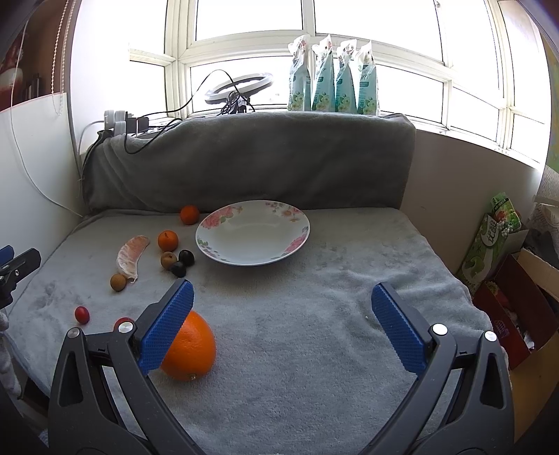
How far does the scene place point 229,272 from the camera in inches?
11.39

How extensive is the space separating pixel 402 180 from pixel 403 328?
399 mm

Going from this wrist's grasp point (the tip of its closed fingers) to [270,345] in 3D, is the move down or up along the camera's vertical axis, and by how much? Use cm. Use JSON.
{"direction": "down", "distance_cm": 8.7}

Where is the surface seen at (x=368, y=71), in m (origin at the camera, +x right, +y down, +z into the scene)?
(0.230, -0.394, 0.434)

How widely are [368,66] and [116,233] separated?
2.436 ft

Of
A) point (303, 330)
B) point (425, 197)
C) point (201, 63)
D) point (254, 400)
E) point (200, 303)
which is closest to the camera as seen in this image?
point (254, 400)

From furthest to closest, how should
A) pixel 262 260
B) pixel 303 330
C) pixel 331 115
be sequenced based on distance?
1. pixel 331 115
2. pixel 262 260
3. pixel 303 330

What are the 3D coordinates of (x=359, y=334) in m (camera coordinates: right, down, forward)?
(0.082, 0.117, 0.191)

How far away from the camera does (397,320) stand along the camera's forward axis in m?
0.08

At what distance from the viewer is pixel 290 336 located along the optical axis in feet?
0.65

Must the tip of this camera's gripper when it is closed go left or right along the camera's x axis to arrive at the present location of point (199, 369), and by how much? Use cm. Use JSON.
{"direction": "left", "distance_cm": 6.8}

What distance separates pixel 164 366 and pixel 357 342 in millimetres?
184

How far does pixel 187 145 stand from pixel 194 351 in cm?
34.4

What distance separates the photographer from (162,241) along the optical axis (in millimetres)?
315

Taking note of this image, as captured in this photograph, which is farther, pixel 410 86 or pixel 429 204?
pixel 410 86

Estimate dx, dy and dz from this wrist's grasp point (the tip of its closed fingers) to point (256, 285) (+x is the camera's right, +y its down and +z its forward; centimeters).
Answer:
(-3.2, 4.5, 13.9)

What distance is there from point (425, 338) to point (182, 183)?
0.44 m

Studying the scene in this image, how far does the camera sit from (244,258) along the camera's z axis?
0.30m

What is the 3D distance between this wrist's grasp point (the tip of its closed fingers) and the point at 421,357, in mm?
91

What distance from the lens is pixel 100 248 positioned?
0.33 m

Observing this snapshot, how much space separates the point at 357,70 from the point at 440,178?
13.74 inches

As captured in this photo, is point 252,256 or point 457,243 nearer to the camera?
point 252,256

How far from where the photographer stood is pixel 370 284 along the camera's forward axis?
0.802 ft

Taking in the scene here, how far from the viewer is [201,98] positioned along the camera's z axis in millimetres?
1012

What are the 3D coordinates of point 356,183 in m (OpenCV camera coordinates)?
(0.151, -0.076, 0.407)

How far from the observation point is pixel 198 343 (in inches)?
5.81

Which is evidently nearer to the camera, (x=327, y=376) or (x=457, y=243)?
(x=327, y=376)
